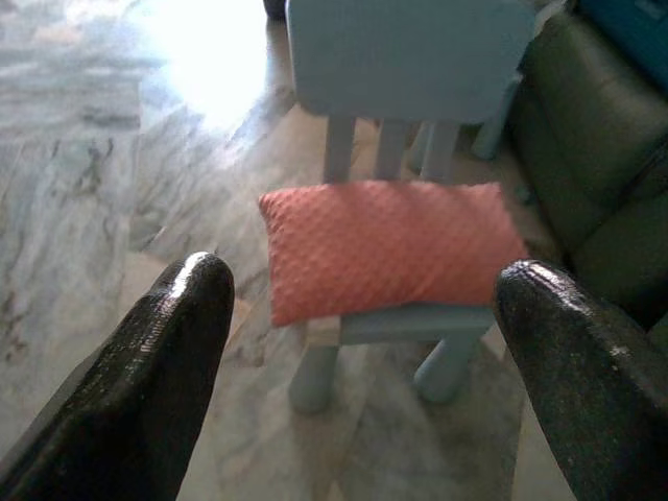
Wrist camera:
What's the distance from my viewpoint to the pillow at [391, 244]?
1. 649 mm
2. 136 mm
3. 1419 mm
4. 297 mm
1

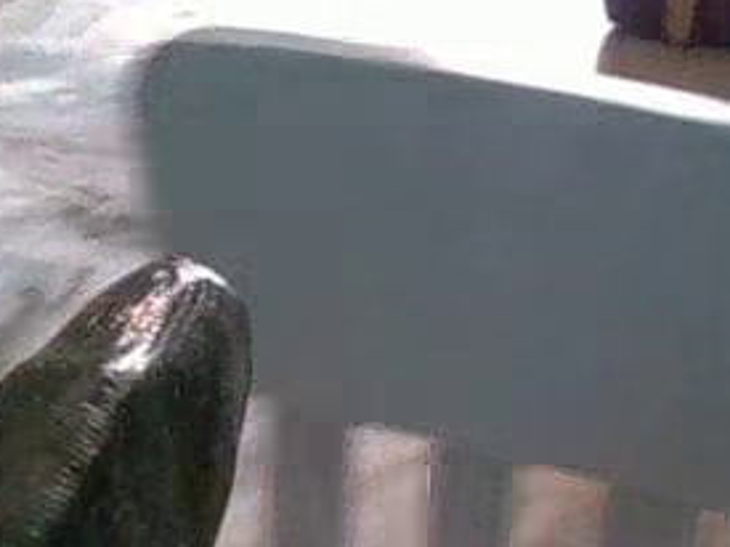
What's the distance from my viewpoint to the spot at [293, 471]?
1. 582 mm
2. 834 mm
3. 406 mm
1

